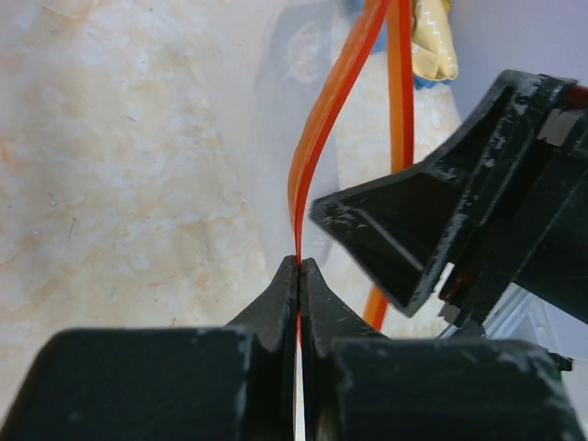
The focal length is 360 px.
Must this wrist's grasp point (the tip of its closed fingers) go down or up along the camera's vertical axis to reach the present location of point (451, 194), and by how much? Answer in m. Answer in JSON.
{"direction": "up", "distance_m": 0.029}

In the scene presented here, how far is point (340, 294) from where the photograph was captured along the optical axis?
0.402m

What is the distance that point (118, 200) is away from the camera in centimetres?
28.7

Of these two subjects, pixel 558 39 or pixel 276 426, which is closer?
pixel 276 426

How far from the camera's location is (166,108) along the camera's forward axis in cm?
32.1

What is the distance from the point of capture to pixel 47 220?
258 mm

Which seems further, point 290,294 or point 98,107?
point 98,107

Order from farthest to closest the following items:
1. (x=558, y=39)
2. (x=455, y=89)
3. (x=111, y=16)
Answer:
(x=455, y=89) > (x=558, y=39) > (x=111, y=16)

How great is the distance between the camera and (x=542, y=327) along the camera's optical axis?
64.7cm

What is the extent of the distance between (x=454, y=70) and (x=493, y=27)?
0.409ft

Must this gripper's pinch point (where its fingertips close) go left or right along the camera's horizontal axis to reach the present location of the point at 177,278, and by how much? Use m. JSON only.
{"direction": "left", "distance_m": 0.104}

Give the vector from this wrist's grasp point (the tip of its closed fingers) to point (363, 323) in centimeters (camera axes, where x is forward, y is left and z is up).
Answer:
(-6.6, -1.4, -0.5)

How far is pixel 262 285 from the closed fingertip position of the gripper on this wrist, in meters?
0.208

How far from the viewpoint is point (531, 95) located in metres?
0.108

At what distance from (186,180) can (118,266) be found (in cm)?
9.3

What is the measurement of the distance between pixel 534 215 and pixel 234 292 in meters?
0.264

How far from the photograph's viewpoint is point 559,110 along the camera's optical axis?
10.7 cm

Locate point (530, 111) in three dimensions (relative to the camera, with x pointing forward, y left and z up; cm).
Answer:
(10.9, -7.1, 3.4)

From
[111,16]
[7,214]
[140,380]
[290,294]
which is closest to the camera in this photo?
[140,380]

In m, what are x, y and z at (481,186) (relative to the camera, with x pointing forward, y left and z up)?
(0.124, -0.064, 0.012)

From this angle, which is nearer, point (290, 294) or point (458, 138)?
point (290, 294)

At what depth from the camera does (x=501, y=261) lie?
12.6 cm

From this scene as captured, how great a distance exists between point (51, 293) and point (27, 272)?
2.2 centimetres

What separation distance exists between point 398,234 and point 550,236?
0.056m

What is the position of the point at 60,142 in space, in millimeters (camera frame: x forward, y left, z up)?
(270, 181, 59)

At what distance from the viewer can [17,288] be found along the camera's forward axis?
24.3cm

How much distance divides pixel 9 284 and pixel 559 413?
30.5 cm
